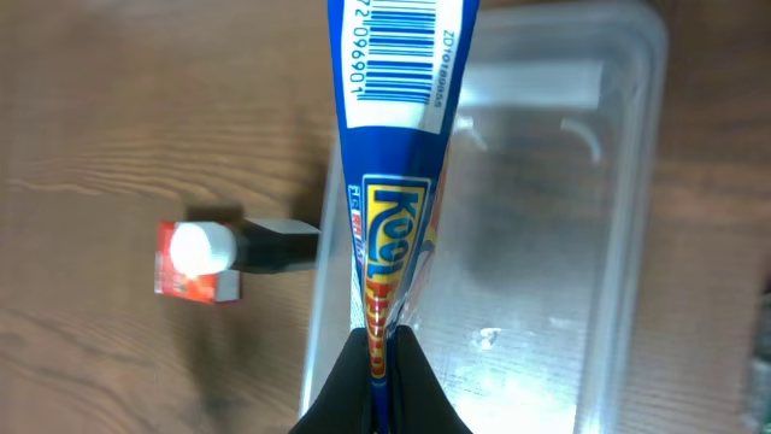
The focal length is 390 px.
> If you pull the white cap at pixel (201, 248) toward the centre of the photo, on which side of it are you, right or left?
Right
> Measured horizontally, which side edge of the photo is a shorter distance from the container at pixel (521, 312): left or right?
Right
